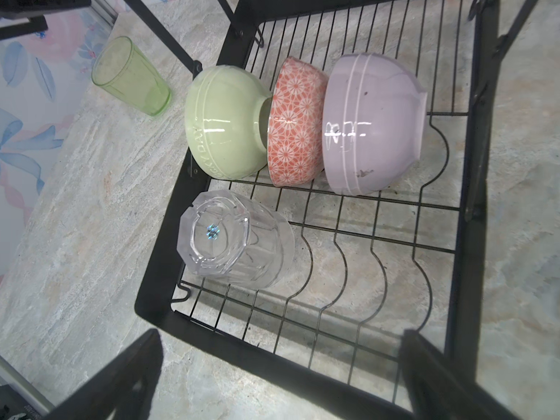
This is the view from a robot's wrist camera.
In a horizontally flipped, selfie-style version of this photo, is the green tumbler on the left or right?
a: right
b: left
a
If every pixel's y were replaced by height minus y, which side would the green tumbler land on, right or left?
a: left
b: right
a
